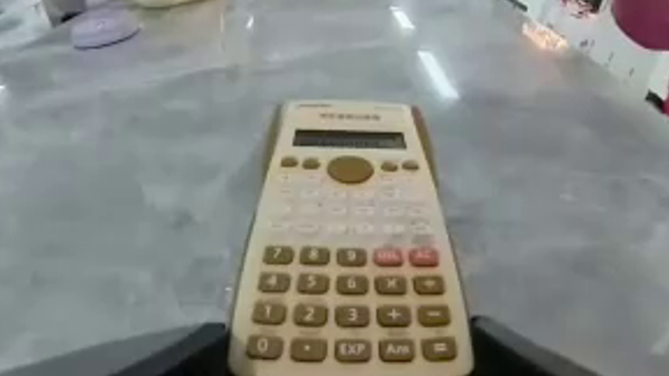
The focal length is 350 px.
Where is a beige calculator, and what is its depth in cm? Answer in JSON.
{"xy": [349, 307], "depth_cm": 10.5}
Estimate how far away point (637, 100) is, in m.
0.285
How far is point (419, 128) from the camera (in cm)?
18.6
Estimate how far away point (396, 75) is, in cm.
27.7
